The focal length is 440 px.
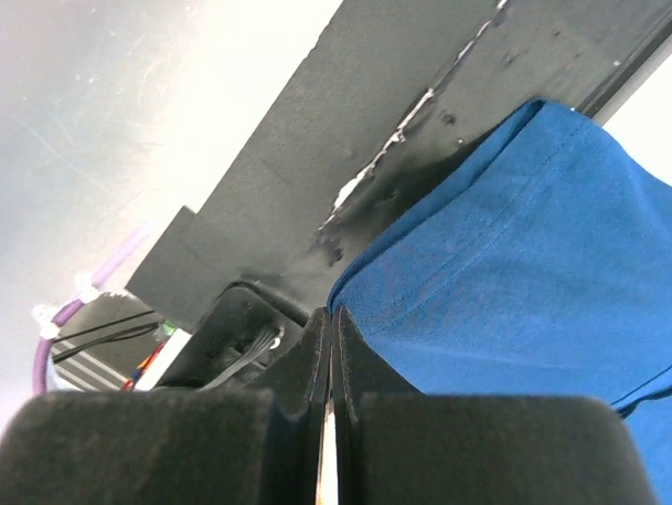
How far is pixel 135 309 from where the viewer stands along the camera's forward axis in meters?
0.252

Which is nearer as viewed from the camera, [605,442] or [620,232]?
[605,442]

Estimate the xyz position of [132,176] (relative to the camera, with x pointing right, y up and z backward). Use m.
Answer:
(-0.106, 0.040, -0.226)

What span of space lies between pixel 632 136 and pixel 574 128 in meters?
0.032

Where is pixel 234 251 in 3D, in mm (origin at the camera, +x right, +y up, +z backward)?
(-55, 1, -237)

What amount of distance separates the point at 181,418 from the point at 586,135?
220 mm

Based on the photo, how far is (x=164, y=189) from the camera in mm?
227

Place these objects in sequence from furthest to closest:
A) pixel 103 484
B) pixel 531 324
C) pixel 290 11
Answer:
pixel 531 324 > pixel 290 11 > pixel 103 484

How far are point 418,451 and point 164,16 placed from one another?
225 millimetres

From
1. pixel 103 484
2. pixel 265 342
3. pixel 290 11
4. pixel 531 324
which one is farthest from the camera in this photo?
pixel 265 342

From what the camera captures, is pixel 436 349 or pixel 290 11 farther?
pixel 436 349

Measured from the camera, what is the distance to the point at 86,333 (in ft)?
0.850

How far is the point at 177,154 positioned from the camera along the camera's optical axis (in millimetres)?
221

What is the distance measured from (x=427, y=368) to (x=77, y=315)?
0.207m

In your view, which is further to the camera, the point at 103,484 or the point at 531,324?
the point at 531,324

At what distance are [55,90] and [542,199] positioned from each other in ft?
0.802

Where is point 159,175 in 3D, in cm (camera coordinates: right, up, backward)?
(-9.2, 4.0, -22.5)

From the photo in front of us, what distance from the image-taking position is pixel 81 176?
227 mm

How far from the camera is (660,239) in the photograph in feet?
0.695

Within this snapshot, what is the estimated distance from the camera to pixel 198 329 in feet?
0.828

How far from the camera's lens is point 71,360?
0.874ft

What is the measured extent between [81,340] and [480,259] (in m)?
0.237

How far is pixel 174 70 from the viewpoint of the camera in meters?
0.207
